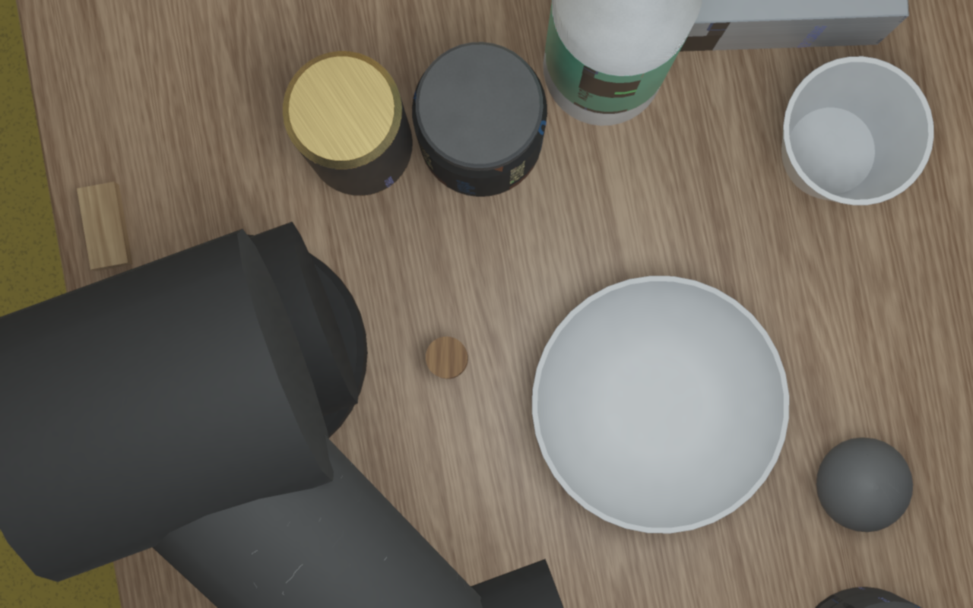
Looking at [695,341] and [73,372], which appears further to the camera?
[695,341]

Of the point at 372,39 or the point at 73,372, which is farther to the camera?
the point at 372,39

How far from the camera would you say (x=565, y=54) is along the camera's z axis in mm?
834

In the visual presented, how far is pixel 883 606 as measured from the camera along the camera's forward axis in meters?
0.873

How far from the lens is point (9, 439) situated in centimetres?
56.9

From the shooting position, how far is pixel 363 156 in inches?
33.30

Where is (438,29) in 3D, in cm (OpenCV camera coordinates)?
(-3.1, -17.4, 97.3)

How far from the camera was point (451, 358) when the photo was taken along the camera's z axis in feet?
3.049

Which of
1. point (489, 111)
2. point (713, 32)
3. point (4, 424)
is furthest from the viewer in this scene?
point (713, 32)

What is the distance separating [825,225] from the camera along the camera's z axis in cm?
96.4

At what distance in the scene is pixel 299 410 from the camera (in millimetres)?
597

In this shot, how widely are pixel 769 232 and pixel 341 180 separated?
0.892 ft

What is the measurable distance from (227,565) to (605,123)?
17.60 inches

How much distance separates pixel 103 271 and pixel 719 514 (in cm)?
40.9

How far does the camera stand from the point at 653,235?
3.163ft

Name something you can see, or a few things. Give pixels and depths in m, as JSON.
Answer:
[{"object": "bowl", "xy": [660, 404], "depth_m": 0.954}, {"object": "cup", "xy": [857, 132], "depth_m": 0.963}]

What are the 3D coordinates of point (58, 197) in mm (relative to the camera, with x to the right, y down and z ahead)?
(-269, -67, 968)

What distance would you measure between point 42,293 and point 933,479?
3.410 feet
